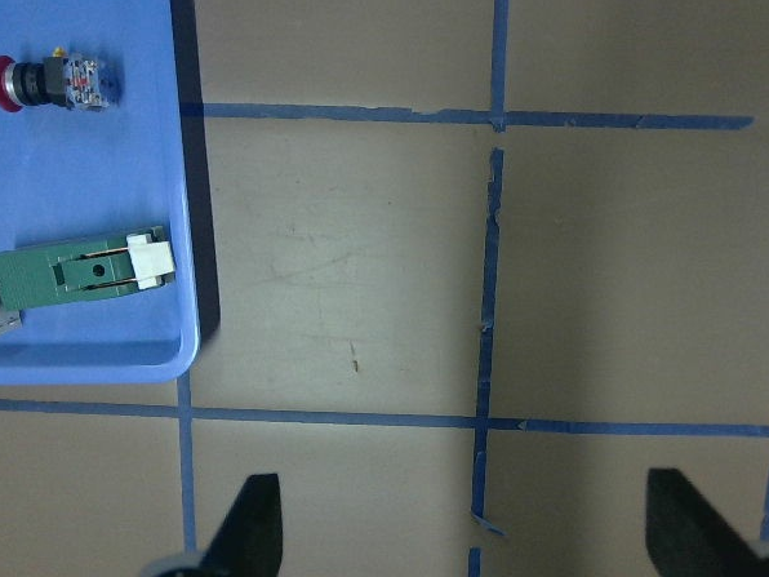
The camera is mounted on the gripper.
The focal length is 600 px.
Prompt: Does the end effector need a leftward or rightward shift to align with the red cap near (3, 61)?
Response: left

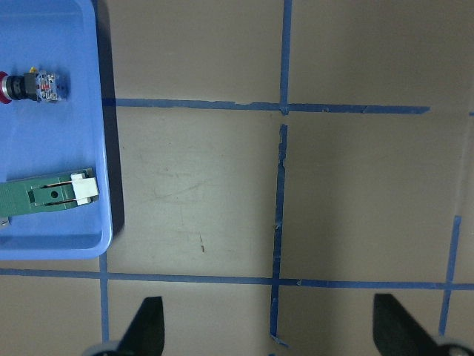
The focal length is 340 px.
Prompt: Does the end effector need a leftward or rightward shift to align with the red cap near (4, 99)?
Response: left

